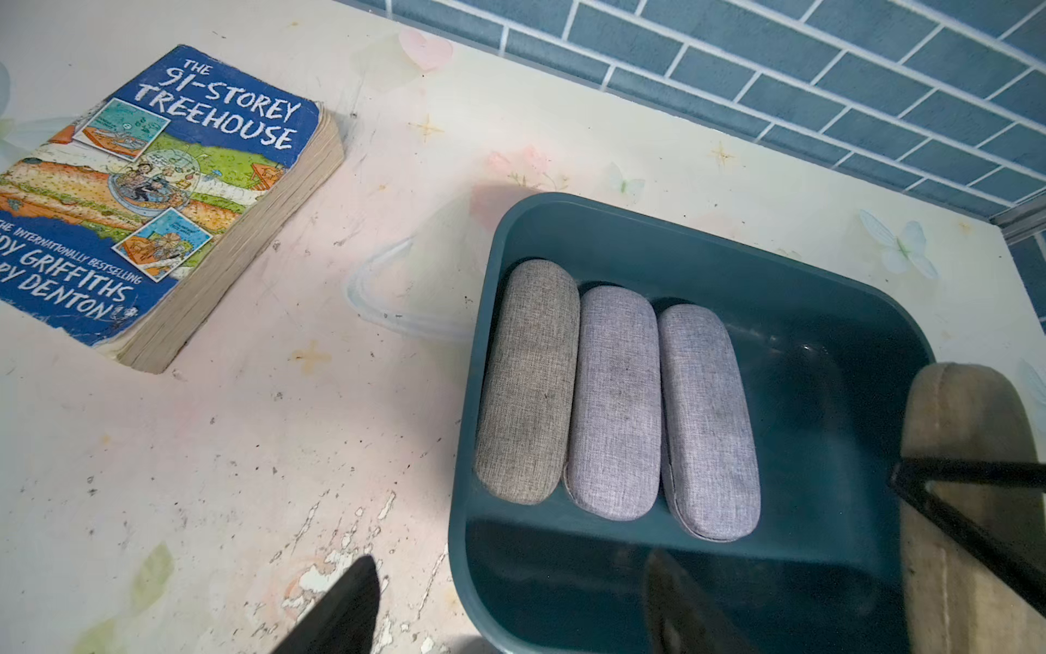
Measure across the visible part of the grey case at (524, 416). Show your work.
Physical size ≈ 15.7 cm
Edge pixels: (514, 502), (543, 259)
Size in pixels = sqrt((543 - 514)^2 + (502 - 259)^2) = 245 px
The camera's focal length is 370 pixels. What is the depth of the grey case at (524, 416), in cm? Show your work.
Distance = focal length * physical size / size in pixels = 370 * 15.7 / 245 = 23.7 cm
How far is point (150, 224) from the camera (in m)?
0.22
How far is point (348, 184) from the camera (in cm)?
29.4
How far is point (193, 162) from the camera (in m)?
0.24
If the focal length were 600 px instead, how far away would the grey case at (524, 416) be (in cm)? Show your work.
Distance = focal length * physical size / size in pixels = 600 * 15.7 / 245 = 38.4 cm
